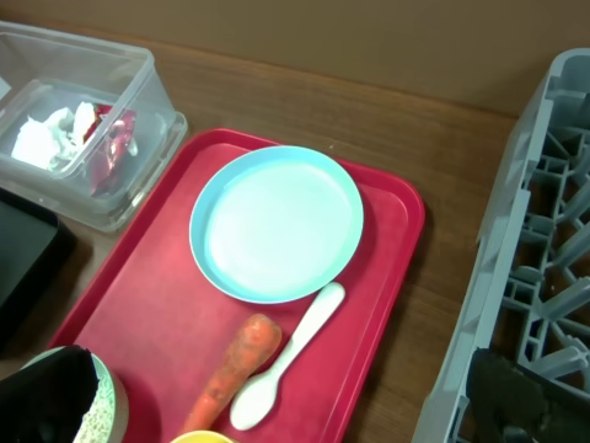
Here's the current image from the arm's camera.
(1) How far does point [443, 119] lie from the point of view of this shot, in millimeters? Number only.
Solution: 471
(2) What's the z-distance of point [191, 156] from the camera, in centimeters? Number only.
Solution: 49.6
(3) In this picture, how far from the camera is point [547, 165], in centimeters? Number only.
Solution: 40.1
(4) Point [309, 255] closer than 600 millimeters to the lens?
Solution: yes
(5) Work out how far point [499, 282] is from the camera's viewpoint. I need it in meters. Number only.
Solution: 0.276
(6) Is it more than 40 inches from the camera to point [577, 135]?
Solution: no
